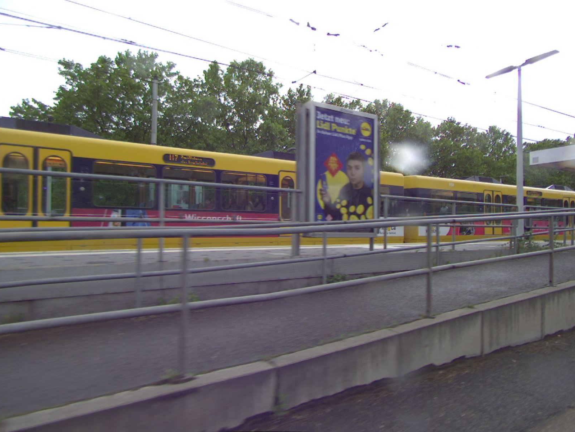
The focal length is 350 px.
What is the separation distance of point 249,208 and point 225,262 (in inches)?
262

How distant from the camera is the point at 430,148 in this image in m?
46.0

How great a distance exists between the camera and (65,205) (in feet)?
26.8

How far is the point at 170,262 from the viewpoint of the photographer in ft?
12.7

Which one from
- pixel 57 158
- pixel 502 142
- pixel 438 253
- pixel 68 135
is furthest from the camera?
pixel 502 142

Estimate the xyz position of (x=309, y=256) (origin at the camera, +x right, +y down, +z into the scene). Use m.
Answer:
(0.29, 0.52, 4.79)

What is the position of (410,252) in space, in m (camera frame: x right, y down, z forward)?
(2.04, 0.58, 5.99)

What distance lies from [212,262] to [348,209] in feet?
7.60

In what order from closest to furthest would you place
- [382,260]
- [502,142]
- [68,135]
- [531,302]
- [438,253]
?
1. [531,302]
2. [382,260]
3. [438,253]
4. [68,135]
5. [502,142]

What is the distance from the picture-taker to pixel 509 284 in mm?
4651

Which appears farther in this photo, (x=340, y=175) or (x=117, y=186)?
(x=117, y=186)

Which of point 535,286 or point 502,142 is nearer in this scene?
point 535,286

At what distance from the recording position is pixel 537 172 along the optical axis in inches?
2099

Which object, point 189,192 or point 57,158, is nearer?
point 57,158

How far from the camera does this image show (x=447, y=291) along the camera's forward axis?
14.4ft

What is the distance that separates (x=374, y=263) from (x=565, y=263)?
133 inches

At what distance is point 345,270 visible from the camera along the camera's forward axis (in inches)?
205

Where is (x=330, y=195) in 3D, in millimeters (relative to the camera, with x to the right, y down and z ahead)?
(616, -282, 5197)

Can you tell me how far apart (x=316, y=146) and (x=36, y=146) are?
6766 millimetres

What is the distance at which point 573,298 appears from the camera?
482cm

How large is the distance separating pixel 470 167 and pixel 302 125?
46.9m

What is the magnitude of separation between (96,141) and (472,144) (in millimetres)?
51896

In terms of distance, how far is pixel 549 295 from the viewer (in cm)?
451
